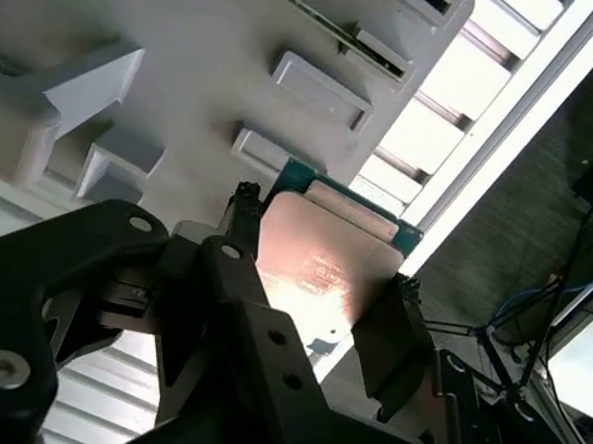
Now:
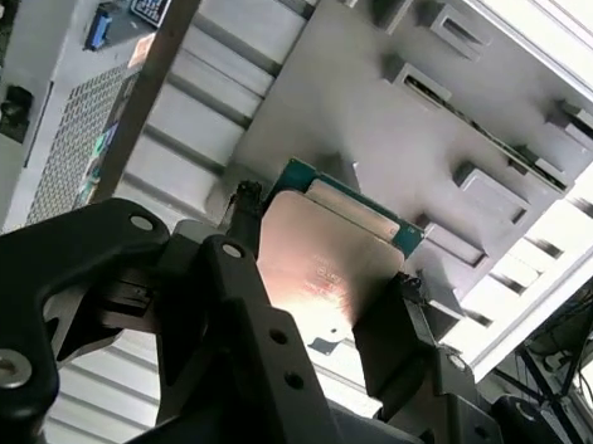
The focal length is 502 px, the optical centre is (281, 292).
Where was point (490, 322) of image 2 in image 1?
hidden
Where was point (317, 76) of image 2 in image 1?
out of view
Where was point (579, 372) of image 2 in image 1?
[546, 363]
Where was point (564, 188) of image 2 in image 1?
[402, 74]
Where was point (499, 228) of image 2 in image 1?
[340, 140]
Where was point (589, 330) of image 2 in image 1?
[553, 316]
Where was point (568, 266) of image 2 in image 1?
[440, 194]
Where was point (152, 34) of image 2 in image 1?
out of view
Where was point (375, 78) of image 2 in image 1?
out of view
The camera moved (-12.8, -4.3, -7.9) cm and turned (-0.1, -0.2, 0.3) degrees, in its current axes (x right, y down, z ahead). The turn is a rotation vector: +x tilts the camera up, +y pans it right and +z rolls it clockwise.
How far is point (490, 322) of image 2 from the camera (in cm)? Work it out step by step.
Same point in image 1: hidden, so can't triangulate
Depth: about 43.3 cm
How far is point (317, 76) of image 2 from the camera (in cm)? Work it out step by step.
Same point in image 1: out of view, so can't triangulate
Depth: about 32.2 cm
